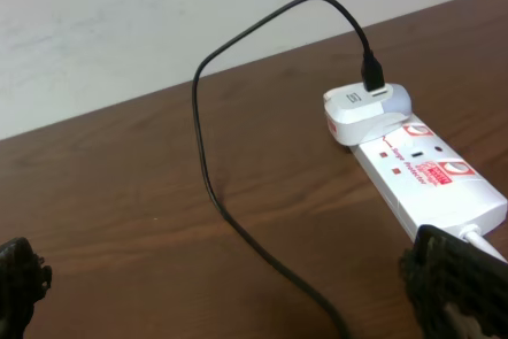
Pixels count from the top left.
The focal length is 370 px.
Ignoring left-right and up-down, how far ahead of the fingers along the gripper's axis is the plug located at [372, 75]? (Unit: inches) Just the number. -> 9.6
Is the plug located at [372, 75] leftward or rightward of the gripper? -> right
